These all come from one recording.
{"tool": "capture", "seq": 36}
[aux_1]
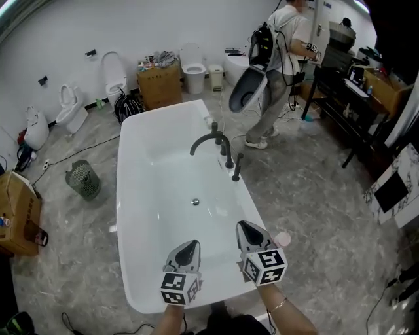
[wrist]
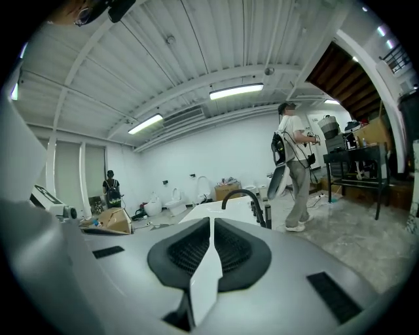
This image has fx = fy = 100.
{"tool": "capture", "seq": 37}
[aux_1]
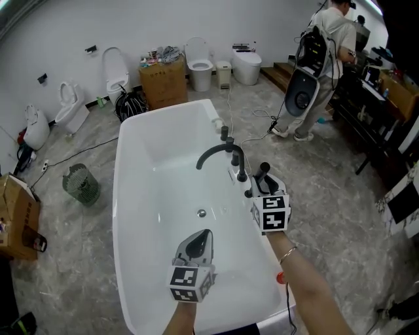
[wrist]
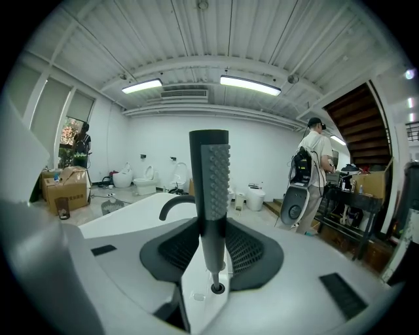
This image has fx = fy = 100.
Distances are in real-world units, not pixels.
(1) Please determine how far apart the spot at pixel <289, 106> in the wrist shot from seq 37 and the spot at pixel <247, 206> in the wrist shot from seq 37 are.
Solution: 4.39 m
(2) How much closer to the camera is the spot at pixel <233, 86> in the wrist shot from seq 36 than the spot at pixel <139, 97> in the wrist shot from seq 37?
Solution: 1.09 m
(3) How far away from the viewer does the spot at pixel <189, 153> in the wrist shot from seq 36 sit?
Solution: 4.85 m
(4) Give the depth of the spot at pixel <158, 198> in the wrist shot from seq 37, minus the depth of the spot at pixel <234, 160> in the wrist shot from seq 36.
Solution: -2.95 m
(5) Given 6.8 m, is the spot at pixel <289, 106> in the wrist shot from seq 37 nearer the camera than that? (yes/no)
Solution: yes
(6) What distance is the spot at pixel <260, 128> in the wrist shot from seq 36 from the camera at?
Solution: 4.10 m
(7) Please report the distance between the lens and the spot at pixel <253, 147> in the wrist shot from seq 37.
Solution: 3.95 m
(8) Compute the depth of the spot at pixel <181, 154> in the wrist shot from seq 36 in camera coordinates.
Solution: 4.96 m
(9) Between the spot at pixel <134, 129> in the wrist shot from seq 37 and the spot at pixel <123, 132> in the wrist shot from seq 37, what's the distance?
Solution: 0.71 m
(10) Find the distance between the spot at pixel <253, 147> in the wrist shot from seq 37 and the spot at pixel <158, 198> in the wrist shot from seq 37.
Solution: 3.92 m
